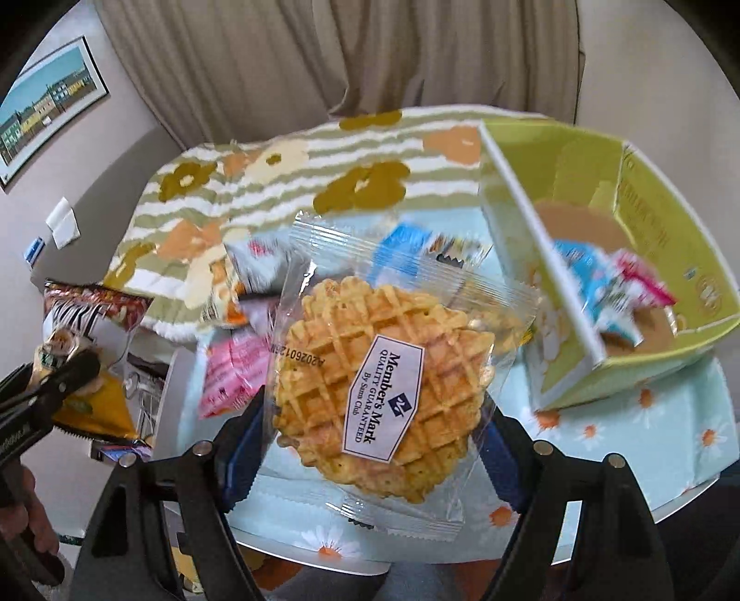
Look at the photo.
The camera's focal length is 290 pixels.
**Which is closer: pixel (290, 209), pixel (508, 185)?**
Pixel (508, 185)

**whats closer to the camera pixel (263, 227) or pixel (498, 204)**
Pixel (498, 204)

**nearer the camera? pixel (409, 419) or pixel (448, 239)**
Pixel (409, 419)

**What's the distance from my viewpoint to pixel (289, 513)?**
0.208 meters

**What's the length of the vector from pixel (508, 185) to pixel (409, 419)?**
0.213 meters

